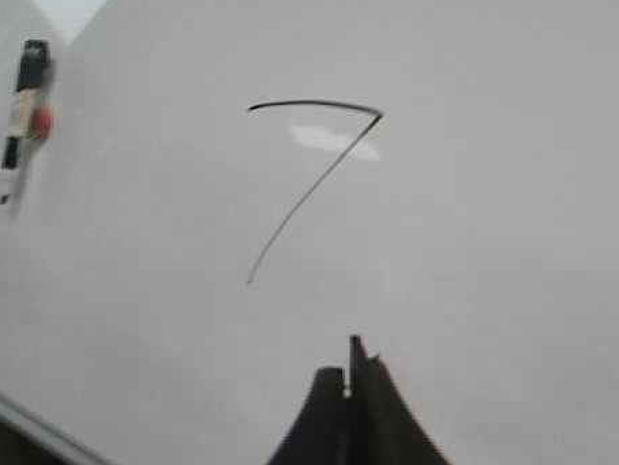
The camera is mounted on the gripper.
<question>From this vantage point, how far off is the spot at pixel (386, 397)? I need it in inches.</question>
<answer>Estimated at 3.9in.</answer>
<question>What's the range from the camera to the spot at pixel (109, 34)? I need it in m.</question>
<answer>I'd say 0.574m.</answer>
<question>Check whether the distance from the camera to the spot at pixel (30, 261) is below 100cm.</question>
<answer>Yep</answer>
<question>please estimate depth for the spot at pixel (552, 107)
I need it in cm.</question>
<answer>38.1cm, roughly.</answer>
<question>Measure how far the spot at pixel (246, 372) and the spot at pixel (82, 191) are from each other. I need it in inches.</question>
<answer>~8.7in</answer>
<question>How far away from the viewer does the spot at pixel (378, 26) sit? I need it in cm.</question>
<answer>The depth is 44.7cm.</answer>
